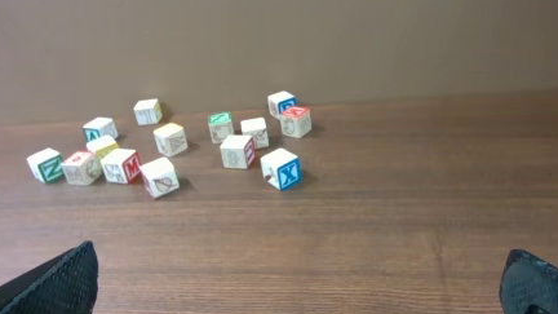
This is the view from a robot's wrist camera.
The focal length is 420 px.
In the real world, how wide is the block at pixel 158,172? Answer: Around 1.3 inches
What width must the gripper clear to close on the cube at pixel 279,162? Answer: Around 1.7 inches
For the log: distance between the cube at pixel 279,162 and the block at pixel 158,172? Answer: Around 5.3 inches
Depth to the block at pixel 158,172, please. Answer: Around 18.0 inches
